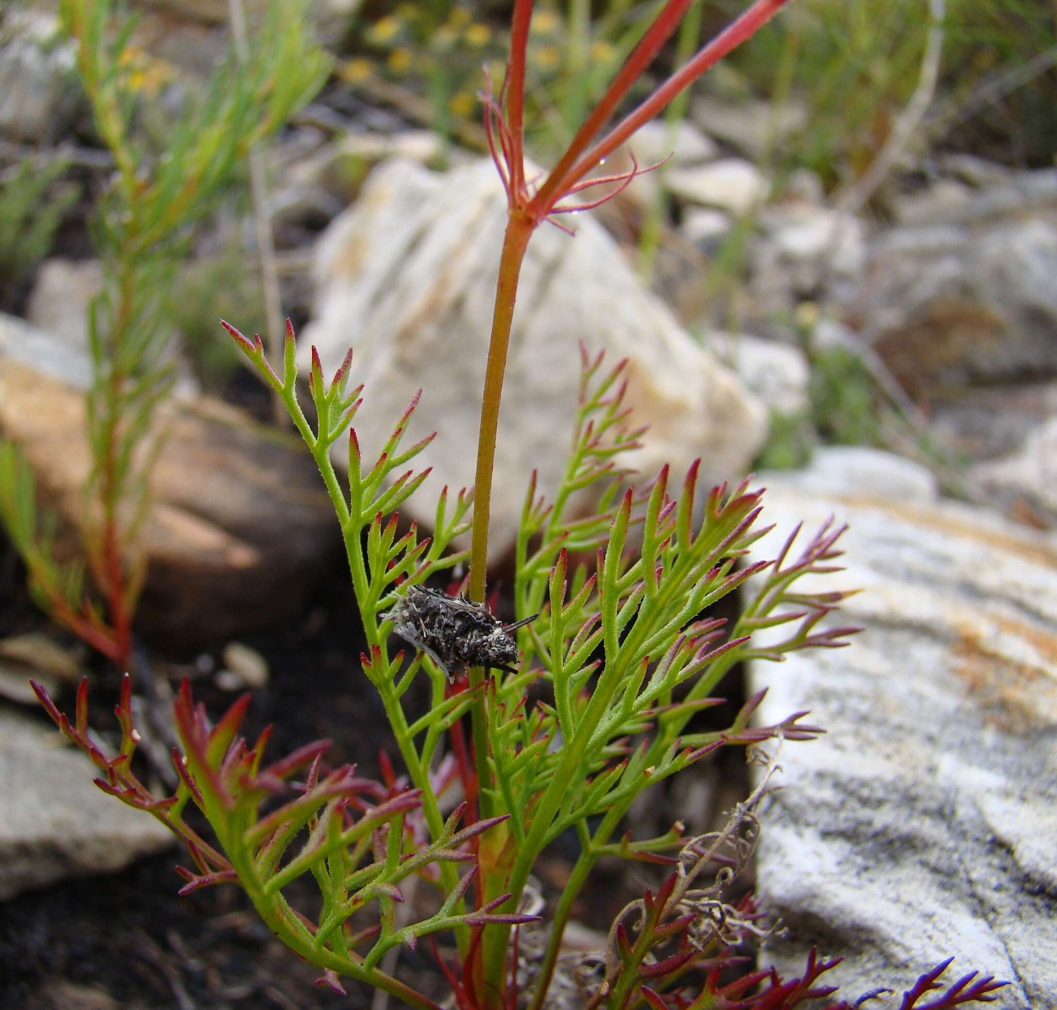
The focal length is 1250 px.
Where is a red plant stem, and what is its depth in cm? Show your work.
Position in the image: (486, 465)
Endpoints: (482, 816), (512, 211)
Span in pixels = √((512 - 482)² + (816 - 211)²) = 606 px
Physical span ≈ 9.6 cm
Depth = focal length · physical span / span in pixels = 1250 · 9.6 / 606 = 19.8 cm
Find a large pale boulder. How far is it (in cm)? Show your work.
Position in the image: (444, 330)
Endpoints: (317, 254), (755, 450)
Span in pixels = √((755 - 317)² + (450 - 254)²) = 480 px
Physical span ≈ 13.9 cm
Depth = focal length · physical span / span in pixels = 1250 · 13.9 / 480 = 36.2 cm
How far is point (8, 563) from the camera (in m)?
0.339
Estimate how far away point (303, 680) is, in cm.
35.1
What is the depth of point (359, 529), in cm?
20.5
